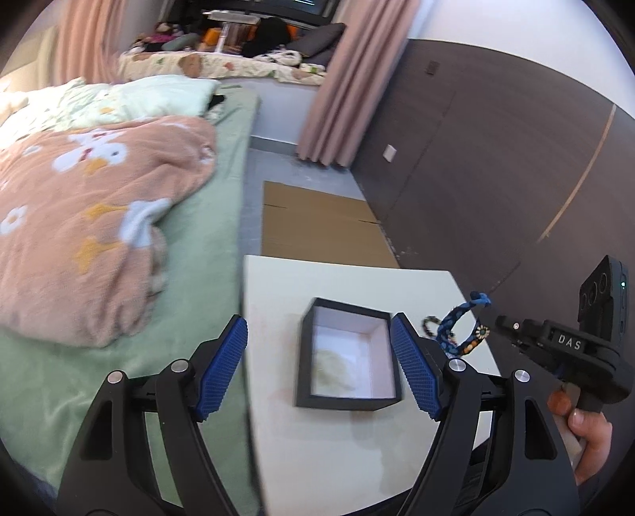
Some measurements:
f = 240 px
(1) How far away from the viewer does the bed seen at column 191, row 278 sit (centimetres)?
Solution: Roughly 30.2 centimetres from the viewpoint.
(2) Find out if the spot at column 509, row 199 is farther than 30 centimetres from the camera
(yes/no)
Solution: Yes
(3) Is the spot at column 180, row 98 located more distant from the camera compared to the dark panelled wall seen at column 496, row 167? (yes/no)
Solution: No
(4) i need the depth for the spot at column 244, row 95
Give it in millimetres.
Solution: The depth is 1085 millimetres.
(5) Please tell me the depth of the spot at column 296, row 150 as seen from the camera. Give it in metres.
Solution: It's 1.714 metres away.
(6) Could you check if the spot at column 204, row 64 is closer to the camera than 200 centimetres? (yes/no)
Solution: Yes
